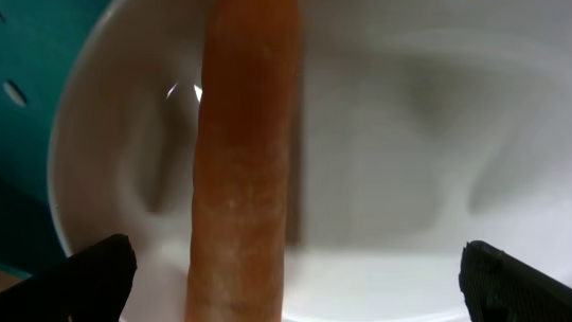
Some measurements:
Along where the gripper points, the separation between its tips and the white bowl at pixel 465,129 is 0.5 in.
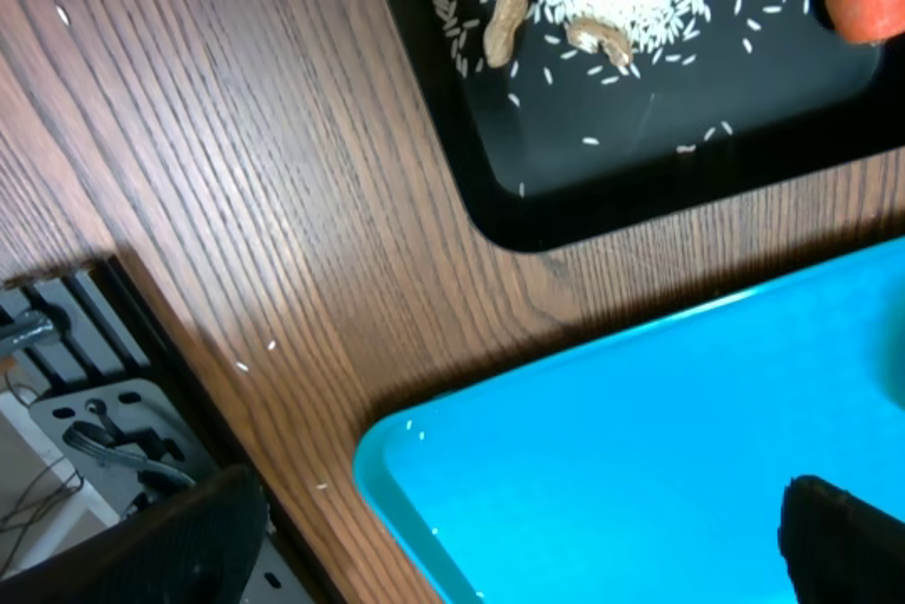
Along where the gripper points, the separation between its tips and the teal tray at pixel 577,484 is 7.0 in.
